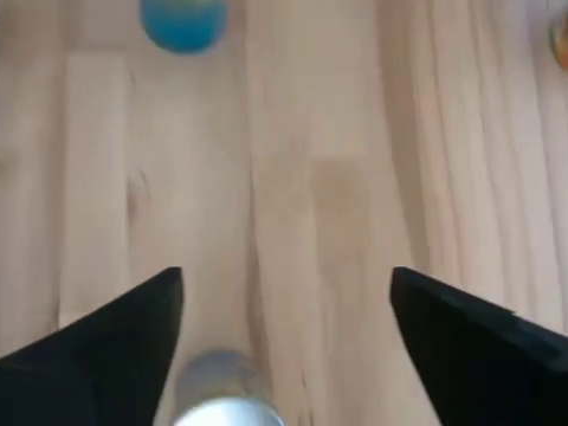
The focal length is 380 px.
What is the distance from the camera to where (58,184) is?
0.257m

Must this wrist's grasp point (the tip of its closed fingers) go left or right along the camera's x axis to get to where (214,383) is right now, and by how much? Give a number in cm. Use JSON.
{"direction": "left", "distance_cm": 3.9}

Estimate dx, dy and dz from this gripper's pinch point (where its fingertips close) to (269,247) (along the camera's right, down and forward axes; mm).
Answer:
(-14, 6, 175)

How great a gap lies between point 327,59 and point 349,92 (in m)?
0.032

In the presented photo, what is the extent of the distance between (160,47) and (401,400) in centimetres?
32.4

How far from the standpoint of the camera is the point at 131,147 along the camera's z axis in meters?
0.272

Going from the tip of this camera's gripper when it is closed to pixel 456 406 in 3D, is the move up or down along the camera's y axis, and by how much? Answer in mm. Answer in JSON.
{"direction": "down", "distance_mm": 21}

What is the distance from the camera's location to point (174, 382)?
25.9cm

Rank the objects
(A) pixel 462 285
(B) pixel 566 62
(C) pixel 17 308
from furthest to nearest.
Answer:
(B) pixel 566 62 → (A) pixel 462 285 → (C) pixel 17 308

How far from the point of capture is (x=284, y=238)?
28.8 centimetres

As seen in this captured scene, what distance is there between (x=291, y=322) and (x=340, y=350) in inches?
1.69

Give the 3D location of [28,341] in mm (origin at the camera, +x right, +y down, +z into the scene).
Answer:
(-171, 86, 242)

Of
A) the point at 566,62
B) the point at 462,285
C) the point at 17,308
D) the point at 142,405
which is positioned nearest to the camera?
the point at 142,405

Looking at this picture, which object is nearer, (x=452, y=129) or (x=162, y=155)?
(x=162, y=155)

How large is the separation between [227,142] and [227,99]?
0.110 feet

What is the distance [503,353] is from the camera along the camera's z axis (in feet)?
0.224

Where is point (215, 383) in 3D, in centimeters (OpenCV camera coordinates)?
(-3.6, 9.1, 19.9)

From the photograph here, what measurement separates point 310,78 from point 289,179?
0.276 ft

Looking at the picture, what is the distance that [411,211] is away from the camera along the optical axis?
0.313 metres

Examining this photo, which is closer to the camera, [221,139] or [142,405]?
[142,405]

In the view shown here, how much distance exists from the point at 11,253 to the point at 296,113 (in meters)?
0.229

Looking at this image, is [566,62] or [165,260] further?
[566,62]

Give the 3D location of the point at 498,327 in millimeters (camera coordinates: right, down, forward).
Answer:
(39, 21, 72)

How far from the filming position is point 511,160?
1.109 feet

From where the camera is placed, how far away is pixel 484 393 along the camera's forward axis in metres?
0.073

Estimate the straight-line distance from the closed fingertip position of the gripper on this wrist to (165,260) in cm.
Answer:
18.1

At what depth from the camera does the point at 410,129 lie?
0.321 meters
